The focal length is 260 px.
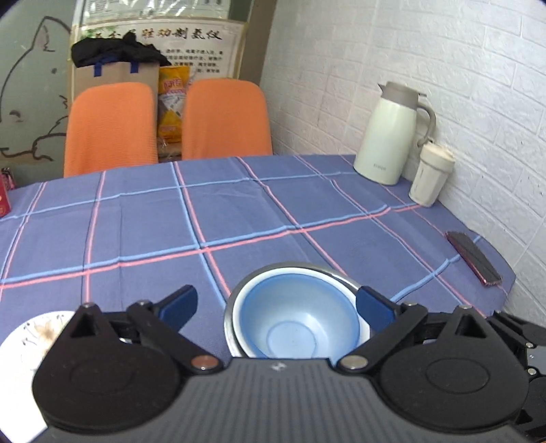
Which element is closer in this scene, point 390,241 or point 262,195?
point 390,241

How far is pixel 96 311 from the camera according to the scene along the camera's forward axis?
7.7 cm

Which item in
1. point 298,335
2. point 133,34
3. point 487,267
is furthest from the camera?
point 133,34

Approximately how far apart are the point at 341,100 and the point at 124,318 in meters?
0.915

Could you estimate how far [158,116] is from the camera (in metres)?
1.034

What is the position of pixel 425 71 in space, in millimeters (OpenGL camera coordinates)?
(384, 416, -506)

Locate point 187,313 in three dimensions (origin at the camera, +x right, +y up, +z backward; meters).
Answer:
(-0.049, -0.045, -0.119)

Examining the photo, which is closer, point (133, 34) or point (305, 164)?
point (305, 164)

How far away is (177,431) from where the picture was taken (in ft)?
0.113

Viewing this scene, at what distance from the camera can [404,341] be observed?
0.232ft

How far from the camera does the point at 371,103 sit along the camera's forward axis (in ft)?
2.291

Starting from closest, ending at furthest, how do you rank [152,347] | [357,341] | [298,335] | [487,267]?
[152,347] → [357,341] → [298,335] → [487,267]

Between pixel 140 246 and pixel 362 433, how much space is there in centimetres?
31.6

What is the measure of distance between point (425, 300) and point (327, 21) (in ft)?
3.336

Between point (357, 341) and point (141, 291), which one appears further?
point (141, 291)

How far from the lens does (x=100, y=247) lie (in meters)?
0.265

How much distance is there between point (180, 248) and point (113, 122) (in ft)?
2.287

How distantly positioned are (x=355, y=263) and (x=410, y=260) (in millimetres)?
107

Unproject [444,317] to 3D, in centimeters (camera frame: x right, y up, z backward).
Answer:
(6.7, -3.8, -8.4)

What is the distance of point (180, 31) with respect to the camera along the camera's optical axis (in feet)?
2.999

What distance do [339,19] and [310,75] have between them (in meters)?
0.281

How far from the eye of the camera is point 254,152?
3.307 feet

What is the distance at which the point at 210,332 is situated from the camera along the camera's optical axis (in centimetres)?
21.7
